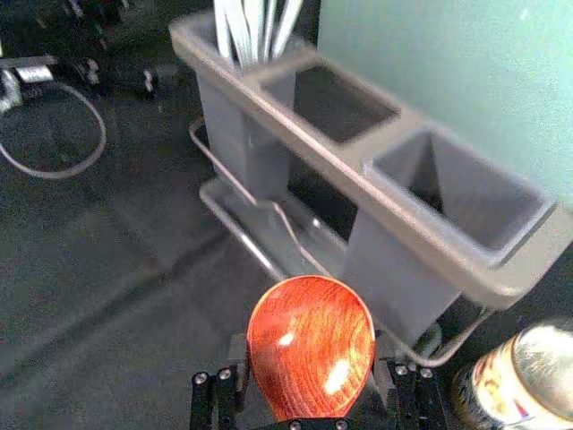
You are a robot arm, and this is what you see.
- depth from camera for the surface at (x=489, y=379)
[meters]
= 0.196
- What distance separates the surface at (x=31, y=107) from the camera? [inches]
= 16.3
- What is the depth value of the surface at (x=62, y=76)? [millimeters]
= 293
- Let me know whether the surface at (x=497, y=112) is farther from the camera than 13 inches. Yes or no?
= yes
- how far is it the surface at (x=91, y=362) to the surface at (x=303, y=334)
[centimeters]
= 18.1
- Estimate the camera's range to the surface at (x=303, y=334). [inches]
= 6.3
